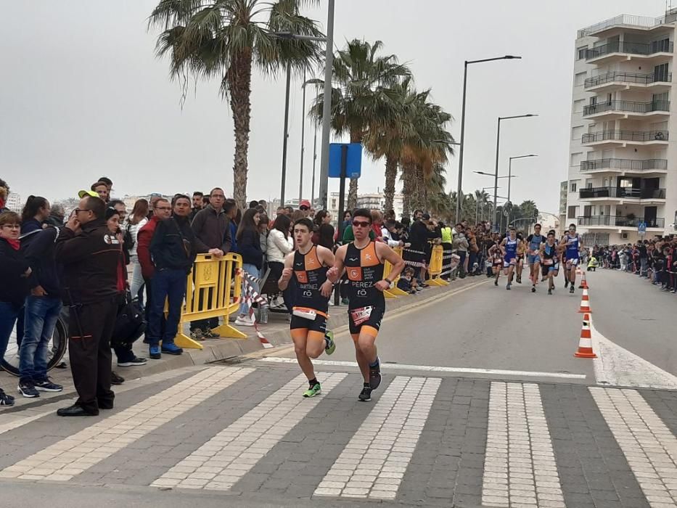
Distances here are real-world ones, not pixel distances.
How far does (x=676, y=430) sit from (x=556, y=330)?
7788mm

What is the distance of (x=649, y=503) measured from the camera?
557cm

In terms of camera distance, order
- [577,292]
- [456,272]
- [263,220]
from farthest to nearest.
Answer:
[456,272], [577,292], [263,220]

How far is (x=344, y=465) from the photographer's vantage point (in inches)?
247

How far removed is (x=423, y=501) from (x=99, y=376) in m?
3.82

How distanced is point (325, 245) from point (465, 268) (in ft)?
61.8

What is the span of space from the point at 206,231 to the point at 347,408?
179 inches

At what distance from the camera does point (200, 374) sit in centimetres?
1016

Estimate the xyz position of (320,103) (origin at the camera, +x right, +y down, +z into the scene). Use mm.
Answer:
(-707, -5871, 33500)

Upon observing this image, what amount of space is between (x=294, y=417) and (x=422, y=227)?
1420cm

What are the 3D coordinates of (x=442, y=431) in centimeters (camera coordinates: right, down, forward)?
(91, 154, 746)

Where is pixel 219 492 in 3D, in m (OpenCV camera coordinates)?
(-0.77, 1.55, 5.57)

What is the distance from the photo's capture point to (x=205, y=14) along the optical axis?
24109mm

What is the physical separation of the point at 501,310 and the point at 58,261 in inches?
524

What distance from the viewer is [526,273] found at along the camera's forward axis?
39.7 meters

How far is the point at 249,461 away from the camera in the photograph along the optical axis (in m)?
6.36

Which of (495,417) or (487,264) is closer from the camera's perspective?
(495,417)

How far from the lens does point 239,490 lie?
5.61 m

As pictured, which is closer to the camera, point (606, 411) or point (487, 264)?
point (606, 411)

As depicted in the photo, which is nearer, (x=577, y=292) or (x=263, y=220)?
(x=263, y=220)

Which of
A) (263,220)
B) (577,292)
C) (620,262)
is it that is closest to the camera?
(263,220)

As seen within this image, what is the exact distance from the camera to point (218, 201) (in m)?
12.1

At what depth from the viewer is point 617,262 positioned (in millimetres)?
65125
